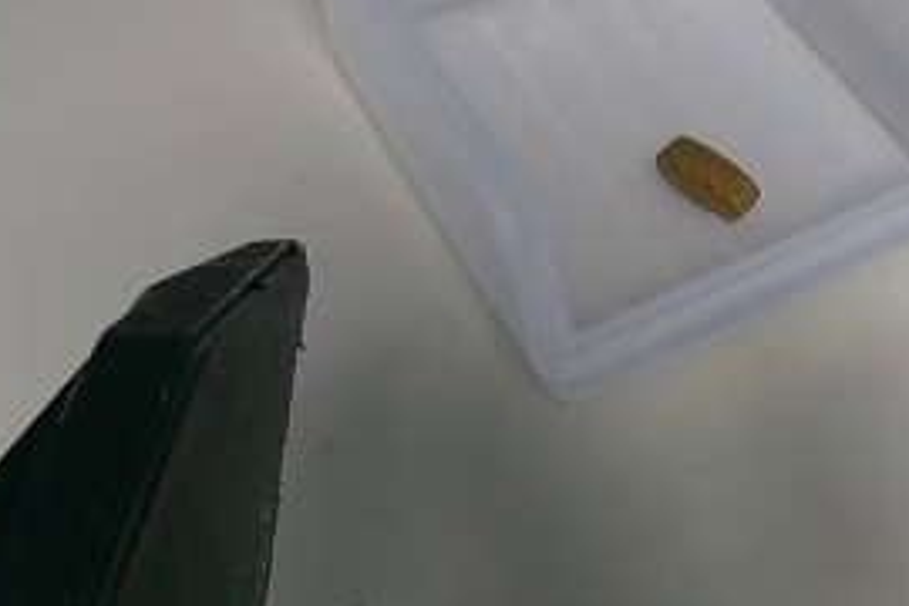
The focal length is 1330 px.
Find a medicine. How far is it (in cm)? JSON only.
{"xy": [705, 176], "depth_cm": 22.5}
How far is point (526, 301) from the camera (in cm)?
20.5
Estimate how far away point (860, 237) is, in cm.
21.8
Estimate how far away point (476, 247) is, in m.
0.214
